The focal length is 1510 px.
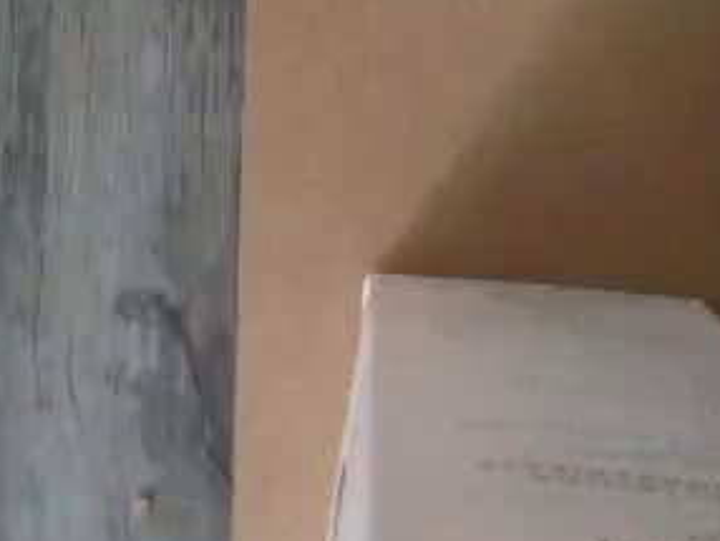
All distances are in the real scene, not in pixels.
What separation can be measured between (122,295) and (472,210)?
0.365 ft

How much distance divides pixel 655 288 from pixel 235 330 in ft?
0.384

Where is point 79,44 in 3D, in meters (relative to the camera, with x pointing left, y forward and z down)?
(0.067, 0.359, -0.054)

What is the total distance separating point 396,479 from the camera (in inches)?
6.36

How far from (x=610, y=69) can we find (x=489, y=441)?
0.428 ft

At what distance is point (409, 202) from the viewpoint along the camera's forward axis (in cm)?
29.6

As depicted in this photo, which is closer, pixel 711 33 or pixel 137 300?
pixel 711 33

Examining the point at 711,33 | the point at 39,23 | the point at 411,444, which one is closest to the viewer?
the point at 411,444

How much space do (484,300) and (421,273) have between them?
0.080ft

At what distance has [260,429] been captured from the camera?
0.304 metres

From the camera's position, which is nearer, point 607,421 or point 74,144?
point 607,421

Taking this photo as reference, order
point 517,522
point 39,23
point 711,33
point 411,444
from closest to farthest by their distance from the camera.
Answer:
point 517,522 < point 411,444 < point 711,33 < point 39,23

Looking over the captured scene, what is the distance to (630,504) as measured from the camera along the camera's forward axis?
159mm

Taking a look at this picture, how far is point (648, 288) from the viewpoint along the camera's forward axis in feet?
0.979

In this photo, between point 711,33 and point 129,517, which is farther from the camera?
point 129,517

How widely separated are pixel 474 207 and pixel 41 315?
127 mm

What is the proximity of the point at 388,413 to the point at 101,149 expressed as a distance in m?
0.194

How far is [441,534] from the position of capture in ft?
0.475

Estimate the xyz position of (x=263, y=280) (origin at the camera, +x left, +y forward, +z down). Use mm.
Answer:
(19, 299, 2)

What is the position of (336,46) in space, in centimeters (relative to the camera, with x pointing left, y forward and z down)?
(0.5, 29.1, -4.3)

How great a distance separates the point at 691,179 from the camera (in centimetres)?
29.4

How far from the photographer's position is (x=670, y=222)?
0.971ft

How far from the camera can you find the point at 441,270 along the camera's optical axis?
0.979ft
